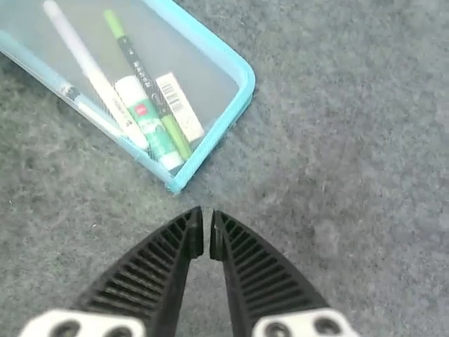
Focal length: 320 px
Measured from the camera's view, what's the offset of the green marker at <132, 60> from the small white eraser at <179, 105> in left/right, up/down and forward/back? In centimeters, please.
3.9 left, 3.8 up, 0.4 back

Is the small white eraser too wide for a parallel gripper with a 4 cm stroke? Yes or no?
no

